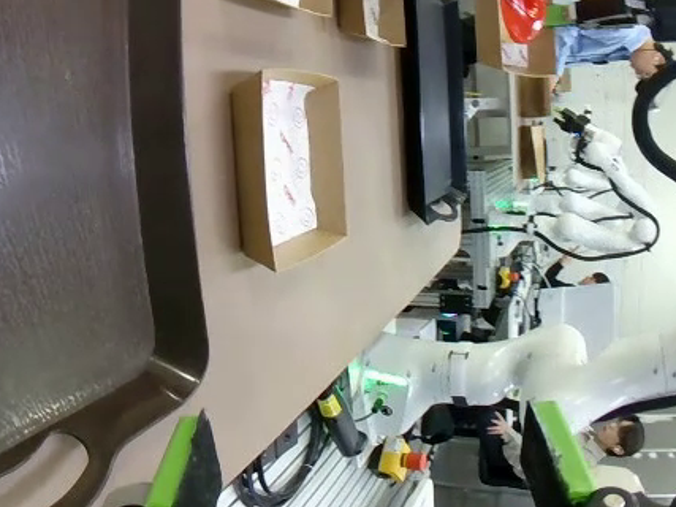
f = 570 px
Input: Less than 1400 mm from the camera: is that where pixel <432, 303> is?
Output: No.
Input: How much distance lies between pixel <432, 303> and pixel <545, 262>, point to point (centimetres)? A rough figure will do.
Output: ~63 cm.
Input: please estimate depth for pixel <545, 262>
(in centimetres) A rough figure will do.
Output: ~274 cm.
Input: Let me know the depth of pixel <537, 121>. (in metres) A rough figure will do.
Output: ~2.55 m.
